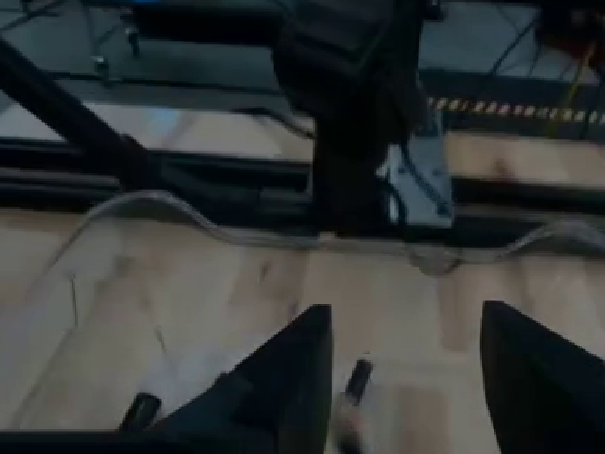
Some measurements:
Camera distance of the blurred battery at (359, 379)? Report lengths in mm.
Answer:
Looking through the camera, the blurred battery at (359, 379) is about 290 millimeters away.
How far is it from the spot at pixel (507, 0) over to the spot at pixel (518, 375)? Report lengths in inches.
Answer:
The actual distance between the spot at pixel (507, 0) and the spot at pixel (518, 375) is close to 25.1 inches.
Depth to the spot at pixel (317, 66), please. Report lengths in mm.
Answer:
Looking through the camera, the spot at pixel (317, 66) is about 303 millimeters away.
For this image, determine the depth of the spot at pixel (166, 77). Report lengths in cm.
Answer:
From the viewpoint of this photo, the spot at pixel (166, 77) is 257.1 centimeters away.
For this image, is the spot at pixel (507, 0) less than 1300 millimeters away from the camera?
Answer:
Yep.
